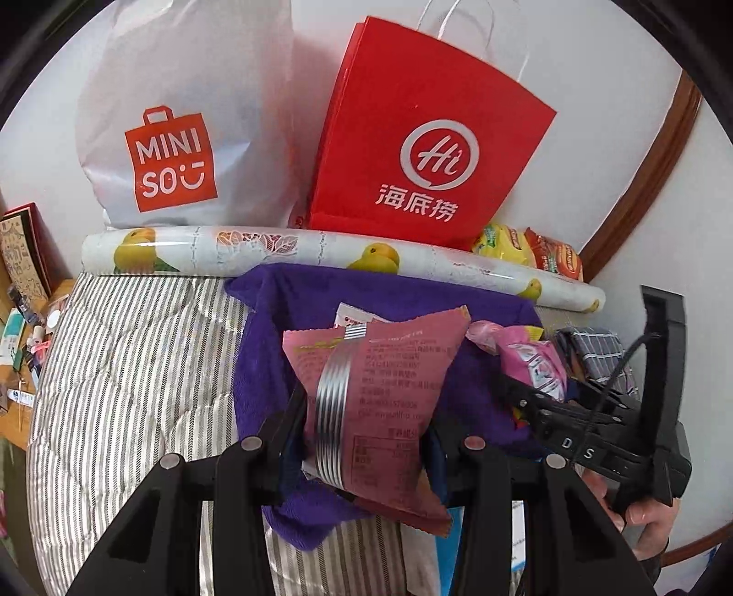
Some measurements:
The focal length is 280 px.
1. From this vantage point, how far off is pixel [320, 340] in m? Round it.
0.12 m.
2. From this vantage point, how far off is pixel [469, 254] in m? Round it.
0.32 m.
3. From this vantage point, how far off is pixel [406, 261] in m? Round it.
0.28 m.
